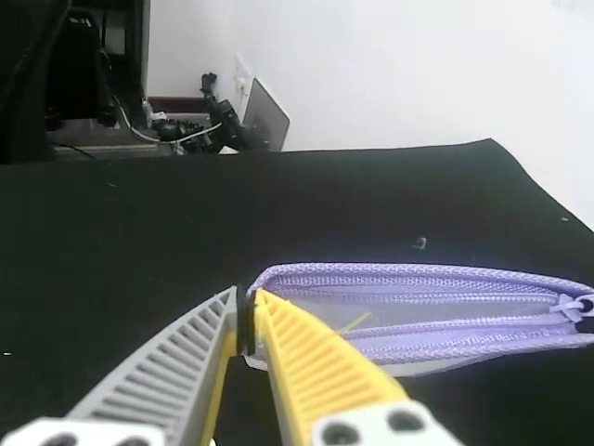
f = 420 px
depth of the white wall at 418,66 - 70 centimeters
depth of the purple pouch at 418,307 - 17 centimeters
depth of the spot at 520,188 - 57 centimeters
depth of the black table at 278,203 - 45 centimeters
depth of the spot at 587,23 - 48 centimeters
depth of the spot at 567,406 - 35 centimeters
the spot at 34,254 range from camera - 34 centimeters
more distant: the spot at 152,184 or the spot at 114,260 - the spot at 152,184
